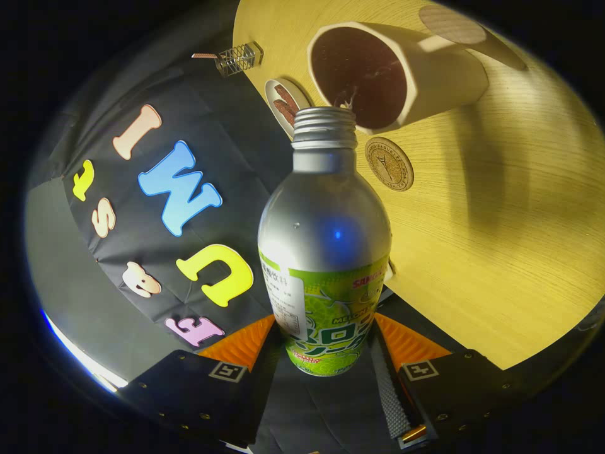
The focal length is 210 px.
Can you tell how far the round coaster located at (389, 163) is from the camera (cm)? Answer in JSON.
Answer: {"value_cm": 26.2}
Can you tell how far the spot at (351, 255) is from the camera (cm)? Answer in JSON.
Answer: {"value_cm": 7.5}
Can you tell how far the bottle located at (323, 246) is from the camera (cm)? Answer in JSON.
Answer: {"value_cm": 7.3}
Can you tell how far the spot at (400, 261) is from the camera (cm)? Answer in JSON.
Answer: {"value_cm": 45.7}
